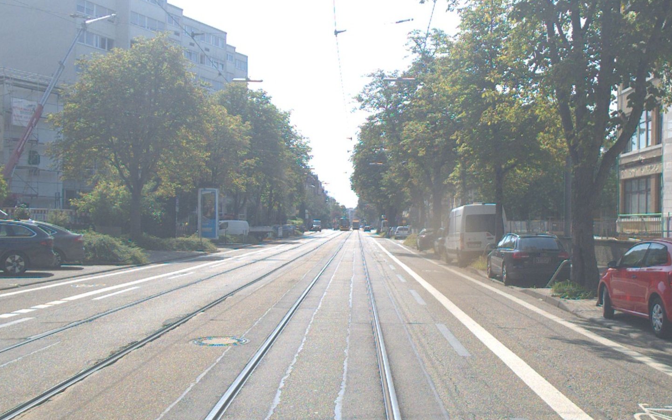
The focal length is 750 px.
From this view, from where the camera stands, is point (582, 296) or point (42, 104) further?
point (42, 104)

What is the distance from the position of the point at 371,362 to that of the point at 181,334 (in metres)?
3.09

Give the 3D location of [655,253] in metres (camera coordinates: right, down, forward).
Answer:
(5.10, 0.66, 11.78)

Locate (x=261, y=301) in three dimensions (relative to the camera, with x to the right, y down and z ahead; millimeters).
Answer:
(-1454, 1712, 14728)

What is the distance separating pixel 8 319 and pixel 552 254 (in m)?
14.0

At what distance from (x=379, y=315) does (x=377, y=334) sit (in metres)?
2.13

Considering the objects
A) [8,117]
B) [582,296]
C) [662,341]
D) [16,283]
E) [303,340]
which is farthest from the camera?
[8,117]

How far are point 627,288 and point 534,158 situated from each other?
14.5 metres

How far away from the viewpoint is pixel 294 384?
7212 mm

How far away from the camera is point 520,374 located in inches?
304

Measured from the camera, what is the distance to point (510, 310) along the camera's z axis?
14213 millimetres

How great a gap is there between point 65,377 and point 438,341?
4694 mm

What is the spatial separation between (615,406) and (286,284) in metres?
13.2

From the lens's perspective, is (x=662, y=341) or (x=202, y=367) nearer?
(x=202, y=367)

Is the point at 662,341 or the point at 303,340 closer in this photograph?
the point at 303,340

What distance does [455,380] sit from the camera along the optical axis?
7391 millimetres

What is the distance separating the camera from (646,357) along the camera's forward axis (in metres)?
9.11

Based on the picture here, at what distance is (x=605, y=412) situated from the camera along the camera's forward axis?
245 inches

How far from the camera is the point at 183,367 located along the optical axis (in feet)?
25.9

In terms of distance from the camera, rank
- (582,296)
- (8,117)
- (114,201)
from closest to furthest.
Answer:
(582,296)
(114,201)
(8,117)

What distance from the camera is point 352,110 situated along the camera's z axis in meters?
49.4

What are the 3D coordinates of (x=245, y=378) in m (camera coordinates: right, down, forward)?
(-0.90, 1.59, 7.47)

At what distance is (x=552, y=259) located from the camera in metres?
20.6
